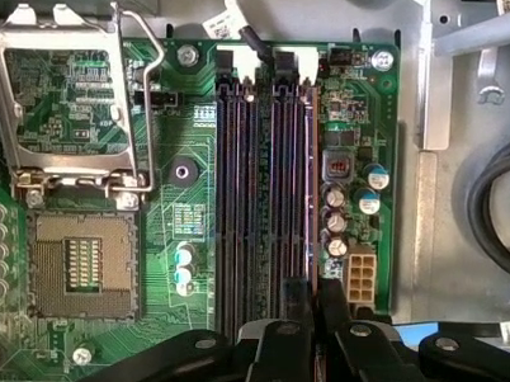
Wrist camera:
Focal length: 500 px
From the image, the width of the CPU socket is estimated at 4 cm.
